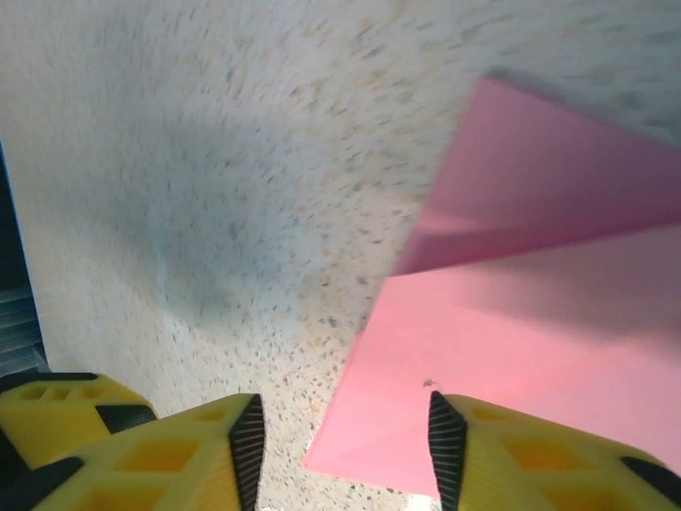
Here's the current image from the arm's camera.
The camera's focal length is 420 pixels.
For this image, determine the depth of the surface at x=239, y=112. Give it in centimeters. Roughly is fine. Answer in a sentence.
The surface at x=239, y=112 has a depth from the camera of 19 centimeters.
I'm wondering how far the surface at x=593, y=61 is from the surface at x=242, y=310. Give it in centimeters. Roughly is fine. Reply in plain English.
Straight-line distance, the surface at x=242, y=310 to the surface at x=593, y=61: 18 centimeters.
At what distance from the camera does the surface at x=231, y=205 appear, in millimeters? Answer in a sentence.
The surface at x=231, y=205 lies at roughly 205 millimeters from the camera.
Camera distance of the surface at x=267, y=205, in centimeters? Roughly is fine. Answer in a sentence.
The camera is separated from the surface at x=267, y=205 by 19 centimeters.
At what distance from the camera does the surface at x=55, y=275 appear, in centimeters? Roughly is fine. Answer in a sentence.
Relative to the camera, the surface at x=55, y=275 sits at a depth of 45 centimeters.
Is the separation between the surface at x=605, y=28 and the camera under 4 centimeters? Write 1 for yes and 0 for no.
0
